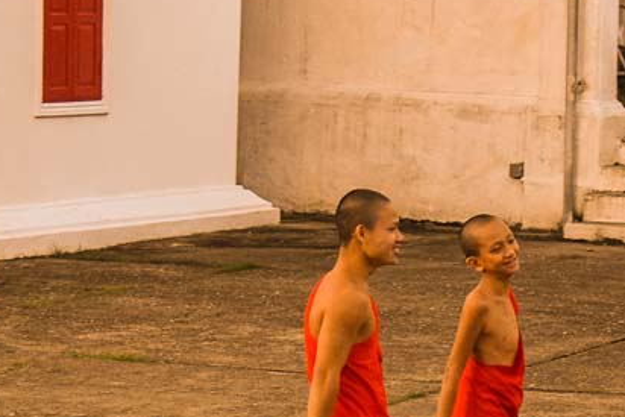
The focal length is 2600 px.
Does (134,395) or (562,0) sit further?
(562,0)

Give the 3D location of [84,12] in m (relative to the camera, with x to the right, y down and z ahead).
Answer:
(-1.42, -1.22, 16.33)

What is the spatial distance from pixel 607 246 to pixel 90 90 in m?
3.55

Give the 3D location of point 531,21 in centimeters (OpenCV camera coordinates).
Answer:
(149, -127, 1773)

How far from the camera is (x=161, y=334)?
12627mm

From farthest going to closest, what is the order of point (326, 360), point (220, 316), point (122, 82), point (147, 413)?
point (122, 82) > point (220, 316) > point (147, 413) > point (326, 360)

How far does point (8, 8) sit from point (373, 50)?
3549 millimetres

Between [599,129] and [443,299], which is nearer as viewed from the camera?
[443,299]

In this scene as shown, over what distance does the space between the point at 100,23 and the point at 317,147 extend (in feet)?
8.54

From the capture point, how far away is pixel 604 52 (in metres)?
17.6

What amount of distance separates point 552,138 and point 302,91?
201 cm

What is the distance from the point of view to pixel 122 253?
52.5 feet

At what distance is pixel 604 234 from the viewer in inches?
683

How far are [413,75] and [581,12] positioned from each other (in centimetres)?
137

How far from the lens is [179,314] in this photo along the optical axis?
13.3 metres

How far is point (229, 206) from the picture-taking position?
17711 mm

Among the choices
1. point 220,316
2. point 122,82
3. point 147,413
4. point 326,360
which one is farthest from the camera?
point 122,82

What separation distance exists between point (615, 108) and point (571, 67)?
455mm

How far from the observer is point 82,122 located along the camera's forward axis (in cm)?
1631

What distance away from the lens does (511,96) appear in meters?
17.9

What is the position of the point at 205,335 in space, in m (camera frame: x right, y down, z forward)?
(-0.52, 0.62, 12.62)

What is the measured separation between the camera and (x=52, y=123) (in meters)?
16.0

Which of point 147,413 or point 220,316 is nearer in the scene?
point 147,413
